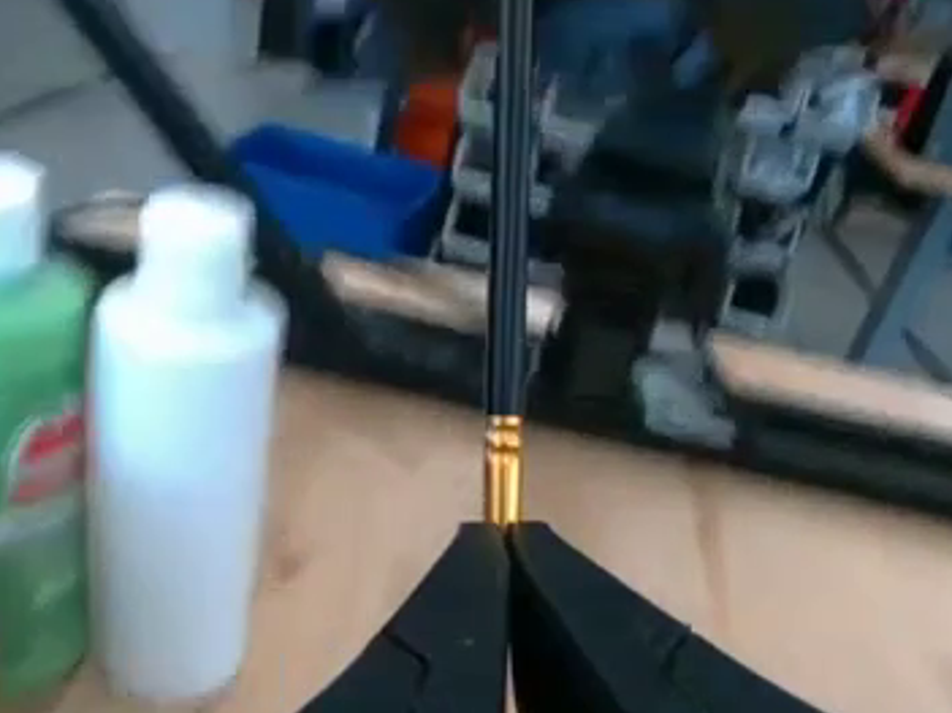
The camera sees the white bottle at (188, 321) at a depth of two hundred twenty-five millimetres.
To fit around the white bottle at (188, 321), the fingers should spread forty-nine millimetres.
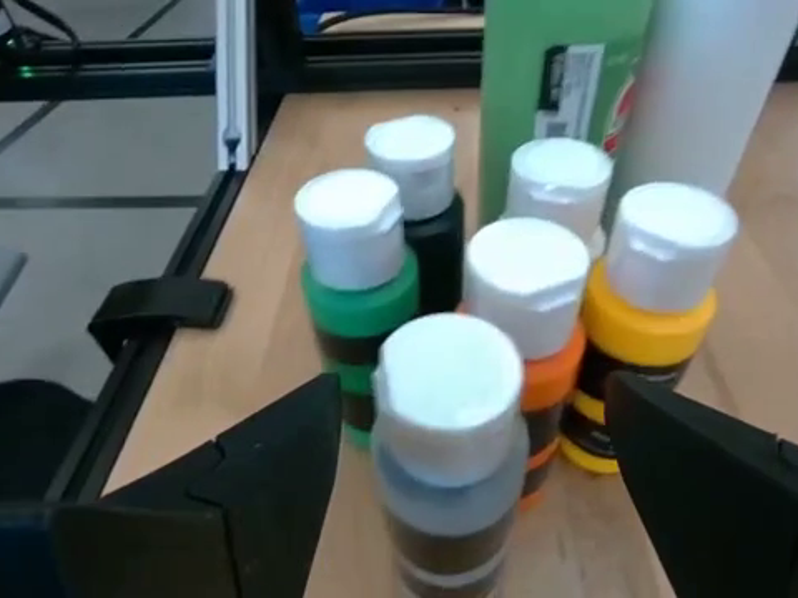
The camera sees the larger green bottle at a depth of one hundred fifty-two millimetres.
To fit around the white cap at (348, 210), the fingers should spread twenty-five millimetres.
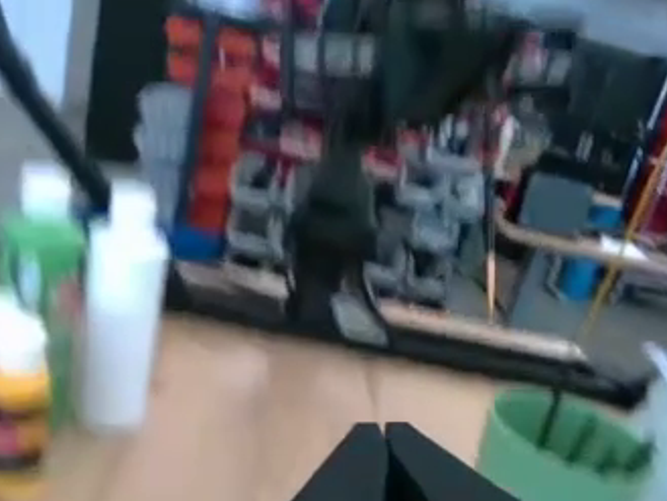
The camera sees the white cap at (43, 179) at a depth of three hundred ninety millimetres.
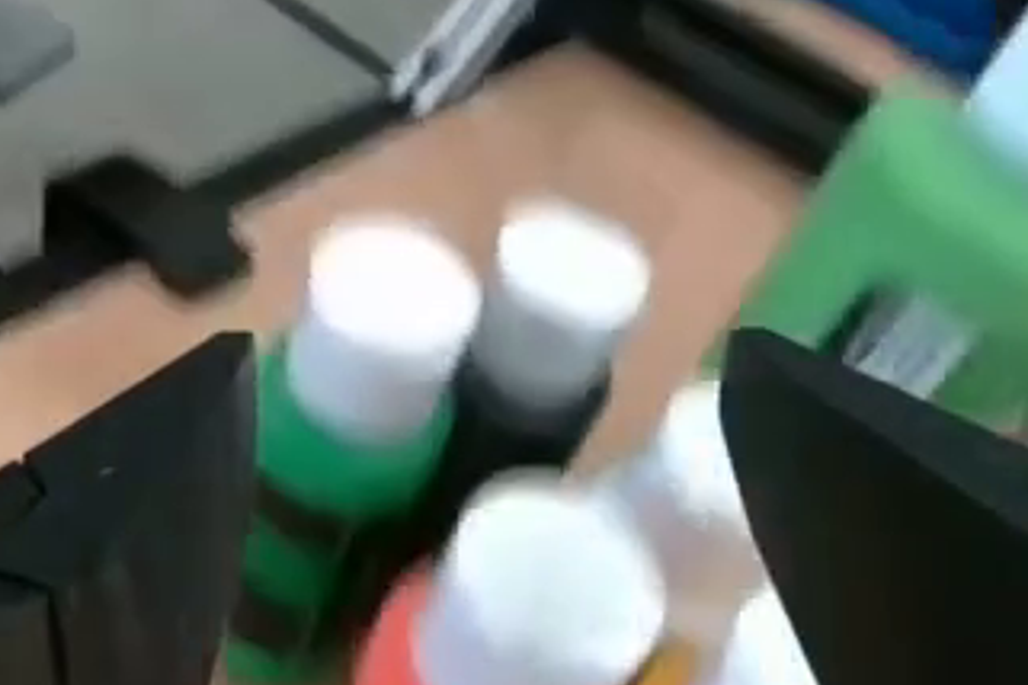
The camera sees the white cap at (392, 305) at a depth of one hundred fifty-five millimetres.
